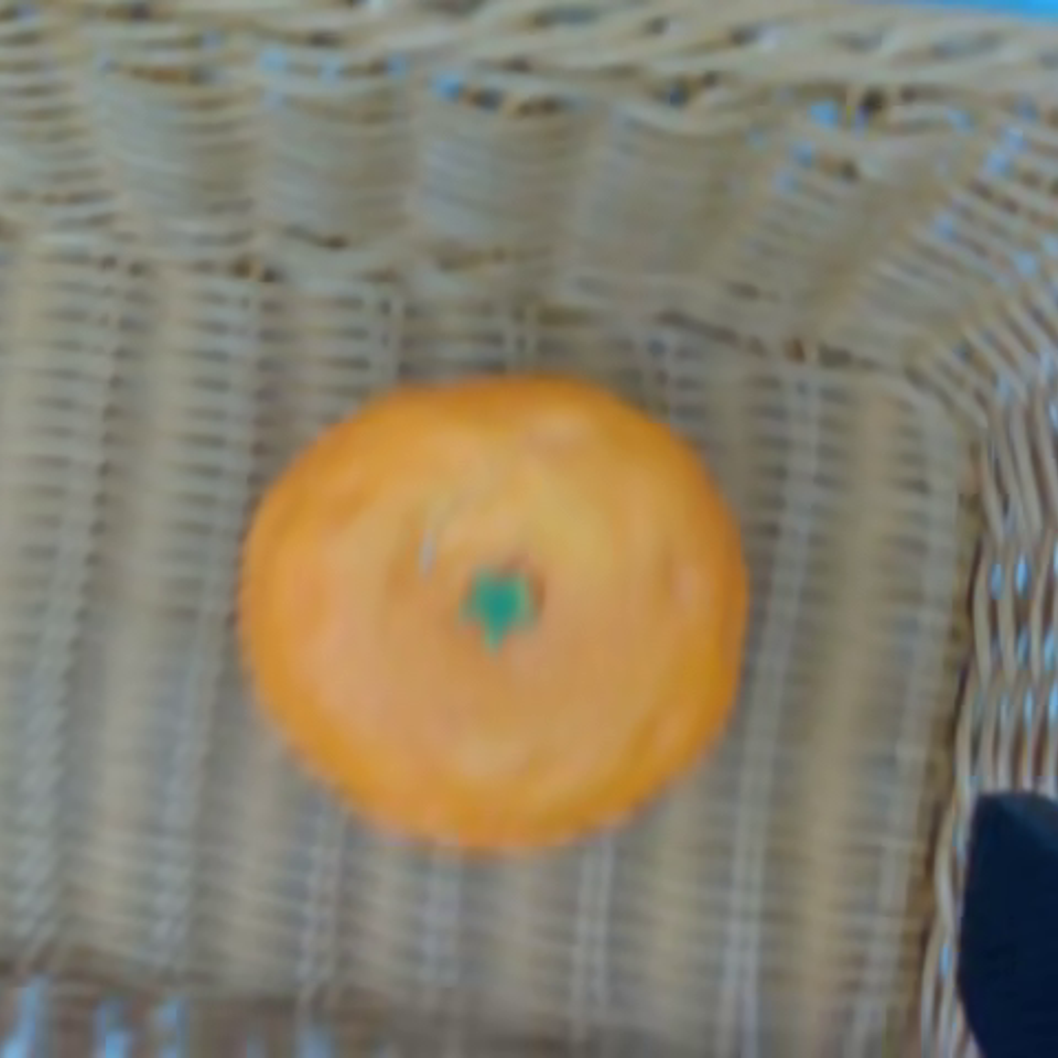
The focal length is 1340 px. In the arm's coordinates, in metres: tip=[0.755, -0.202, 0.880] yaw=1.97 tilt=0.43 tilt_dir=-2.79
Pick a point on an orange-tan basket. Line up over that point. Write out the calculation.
Orange-tan basket: pixel (38, 270)
Going straight down, the gripper lands at: (381, 754)
Offset right in the image ≈ -0.058 m
Offset up in the image ≈ 0.080 m
Image right, in the arm's axes = (cos(yaw), sin(yaw)) = (cos(1.97), sin(1.97)) = (-0.389, 0.921)
Image up, in the arm's axes = (-sin(yaw), cos(yaw)) = (-0.921, -0.389)
Move = offset right × image right + offset up × image up = -0.058 × (-0.389, 0.921) + 0.080 × (-0.921, -0.389) = (-0.051, -0.085) m
New position = tip + move = (0.755, -0.202) + (-0.051, -0.085) = (0.704, -0.287) m
Distance to move = √((-0.051)² + (-0.085)²) = 0.099 m
Lined up already (within 0.02 m)? 0.099 ≥ 0.02, so no
